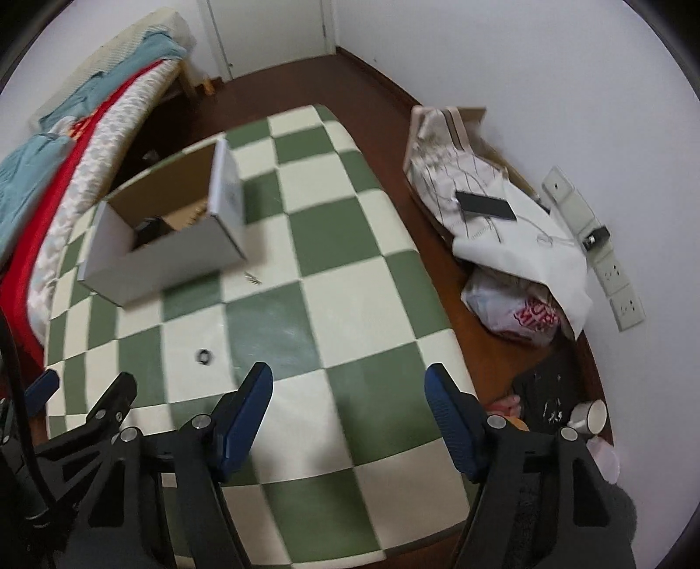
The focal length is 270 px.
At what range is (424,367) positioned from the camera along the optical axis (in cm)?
20.1

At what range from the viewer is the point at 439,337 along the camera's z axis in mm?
210

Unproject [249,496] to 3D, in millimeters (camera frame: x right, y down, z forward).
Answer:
(-81, 162, 164)

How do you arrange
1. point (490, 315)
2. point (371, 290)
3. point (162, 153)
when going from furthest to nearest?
point (162, 153)
point (490, 315)
point (371, 290)

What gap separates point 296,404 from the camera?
19.5cm

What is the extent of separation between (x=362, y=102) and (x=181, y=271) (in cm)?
137.2

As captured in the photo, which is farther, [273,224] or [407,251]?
[273,224]

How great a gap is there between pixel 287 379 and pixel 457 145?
76.0 cm

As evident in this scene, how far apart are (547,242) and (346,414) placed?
565mm

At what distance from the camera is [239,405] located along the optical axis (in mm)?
81

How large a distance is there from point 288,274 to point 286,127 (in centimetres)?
25.6

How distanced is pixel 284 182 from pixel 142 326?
0.748 ft

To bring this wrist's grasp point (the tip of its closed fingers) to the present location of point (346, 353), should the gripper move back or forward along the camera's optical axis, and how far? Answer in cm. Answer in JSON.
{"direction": "forward", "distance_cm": 8.0}

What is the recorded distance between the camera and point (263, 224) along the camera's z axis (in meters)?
0.26

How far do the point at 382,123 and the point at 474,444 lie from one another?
129.4 cm

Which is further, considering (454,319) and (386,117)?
(386,117)

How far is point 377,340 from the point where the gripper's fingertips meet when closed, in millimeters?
85

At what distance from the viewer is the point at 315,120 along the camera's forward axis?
1.120 feet

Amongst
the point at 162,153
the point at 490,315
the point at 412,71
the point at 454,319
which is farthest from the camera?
the point at 162,153

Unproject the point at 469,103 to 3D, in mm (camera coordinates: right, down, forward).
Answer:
(421, -677, 689)

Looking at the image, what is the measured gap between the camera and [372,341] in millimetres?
212

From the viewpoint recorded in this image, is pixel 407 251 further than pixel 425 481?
Yes

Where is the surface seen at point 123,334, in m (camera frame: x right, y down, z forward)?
(-0.254, 0.042, 0.223)

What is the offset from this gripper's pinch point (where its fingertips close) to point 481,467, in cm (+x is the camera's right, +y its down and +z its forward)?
(3.6, 1.1, -7.1)

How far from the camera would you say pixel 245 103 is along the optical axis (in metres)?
1.24

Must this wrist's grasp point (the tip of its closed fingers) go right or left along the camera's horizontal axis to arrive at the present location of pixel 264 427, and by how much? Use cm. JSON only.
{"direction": "left", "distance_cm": 6.7}

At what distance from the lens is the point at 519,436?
62 mm
